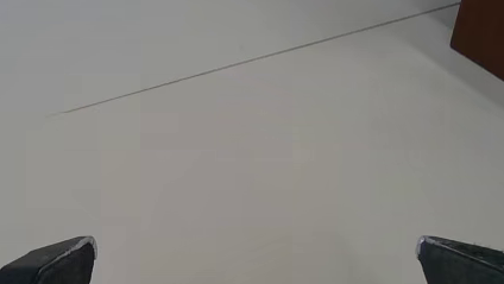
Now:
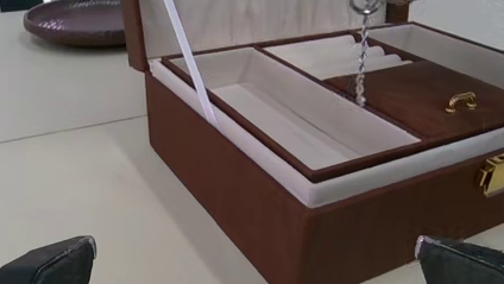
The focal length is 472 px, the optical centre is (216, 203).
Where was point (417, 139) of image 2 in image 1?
out of view
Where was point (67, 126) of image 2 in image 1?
[344, 30]
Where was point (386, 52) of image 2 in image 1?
out of view
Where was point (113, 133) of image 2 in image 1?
[400, 35]
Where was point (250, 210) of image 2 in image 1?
out of view
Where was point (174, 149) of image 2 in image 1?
out of view
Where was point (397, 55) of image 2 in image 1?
out of view
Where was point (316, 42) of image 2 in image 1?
out of view
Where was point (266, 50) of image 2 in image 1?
out of view
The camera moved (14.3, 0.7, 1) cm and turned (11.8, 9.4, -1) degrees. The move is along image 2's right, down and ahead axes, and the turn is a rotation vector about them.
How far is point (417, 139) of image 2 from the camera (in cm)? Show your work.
In image 1: out of view, so can't triangulate
Depth by eye: about 20.3 cm
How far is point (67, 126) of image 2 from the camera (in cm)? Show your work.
In image 1: (344, 30)
Lens distortion: small
Corrected for the turn = (344, 30) rotated by (-11.8, -9.4, 1) degrees = (261, 139)
Parallax in x = 261 - 67 = 194 px
Pixels from centre = 261 - 216 = 45 px
Depth = (focal length * move right - pixels from centre * move ahead) / parallax = (472 * 14.3 - 45 * 1) / 194 = (6749.6 - 45) / 194 = 6704.6 / 194 = 34.6 cm
